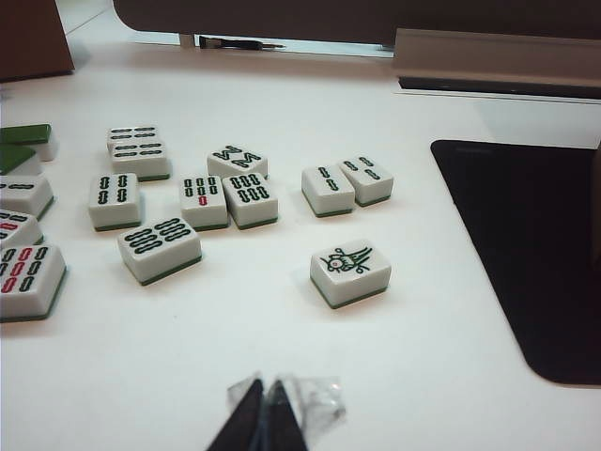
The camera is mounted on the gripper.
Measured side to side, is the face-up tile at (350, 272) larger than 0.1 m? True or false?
false
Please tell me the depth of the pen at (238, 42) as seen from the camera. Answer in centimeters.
Roughly 68.9 cm from the viewpoint.
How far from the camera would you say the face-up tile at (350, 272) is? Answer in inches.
The camera is 10.4 in from the face-up tile at (350, 272).
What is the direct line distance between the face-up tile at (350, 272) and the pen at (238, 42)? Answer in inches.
Approximately 21.8 in.
